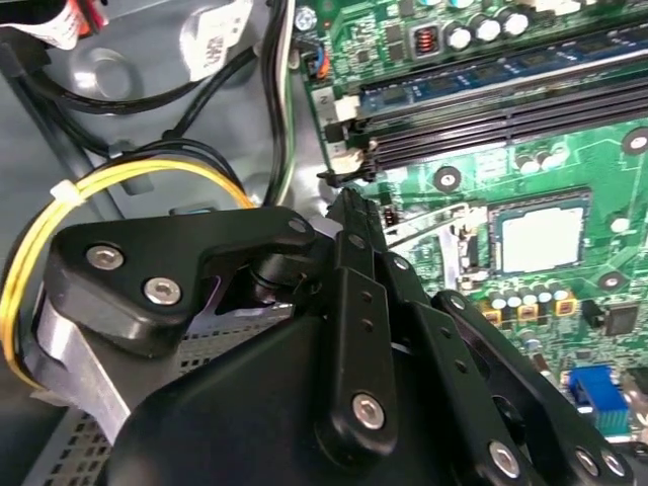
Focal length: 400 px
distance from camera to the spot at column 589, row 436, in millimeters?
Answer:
about 85 mm
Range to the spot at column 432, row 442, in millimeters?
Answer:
about 71 mm
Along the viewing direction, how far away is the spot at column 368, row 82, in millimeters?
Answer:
about 151 mm
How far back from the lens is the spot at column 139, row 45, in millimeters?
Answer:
about 158 mm
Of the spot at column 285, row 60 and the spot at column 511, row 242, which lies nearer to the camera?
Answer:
the spot at column 285, row 60
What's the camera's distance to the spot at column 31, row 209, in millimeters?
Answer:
about 153 mm
